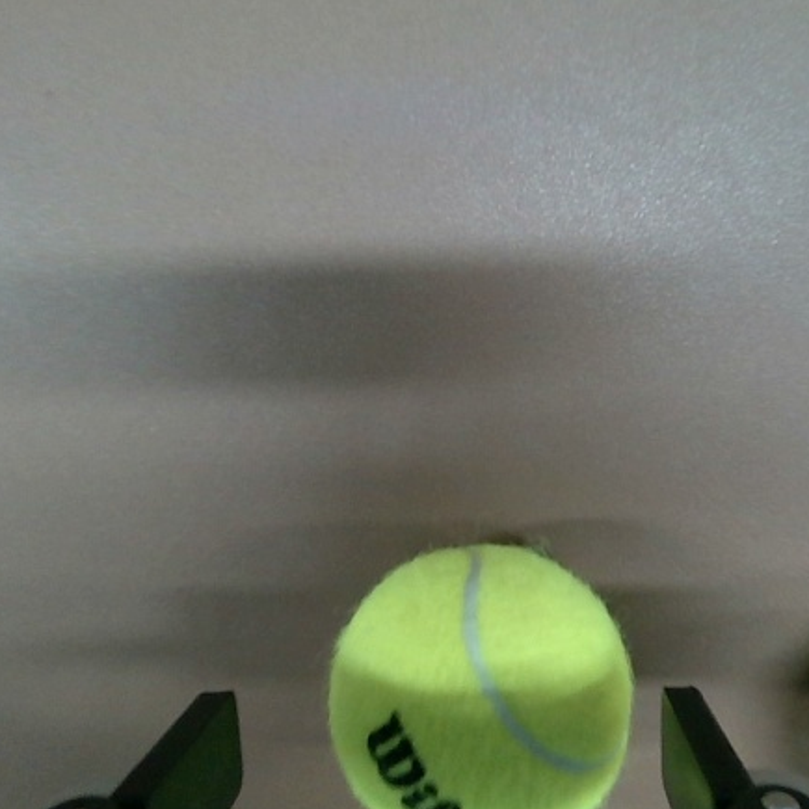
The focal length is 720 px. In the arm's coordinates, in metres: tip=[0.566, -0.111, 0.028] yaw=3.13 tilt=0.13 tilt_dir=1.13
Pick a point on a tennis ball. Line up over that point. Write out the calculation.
Tennis ball: pixel (478, 713)
Spot straight below the gripper: (451, 707)
Error right in the picture: about 0.008 m
Error up in the picture: about 0.018 m
Picture right, in the arm's axes = (cos(yaw), sin(yaw)) = (cos(3.13), sin(3.13)) = (-1.000, 0.012)
Picture up, in the arm's axes = (-sin(yaw), cos(yaw)) = (-0.012, -1.000)
Move = error right * picture right + error up * picture up = 0.008 * (-1.000, 0.012) + 0.018 * (-0.012, -1.000) = (-0.008, -0.018) m
Target = tip + move = (0.566, -0.111) + (-0.008, -0.018) = (0.558, -0.129) m
Length of the move = sqrt((-0.008)^2 + (-0.018)^2) = 0.01970 m
Lined up before moving (within 0.02 m)? 0.01970 < 0.02, so yes
